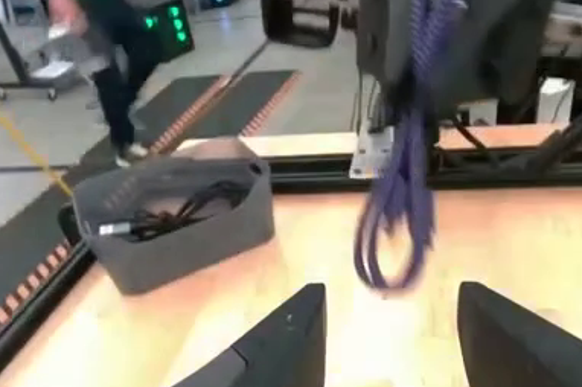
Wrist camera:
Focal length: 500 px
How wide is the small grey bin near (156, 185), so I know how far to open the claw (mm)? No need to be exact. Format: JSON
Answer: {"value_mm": 186}
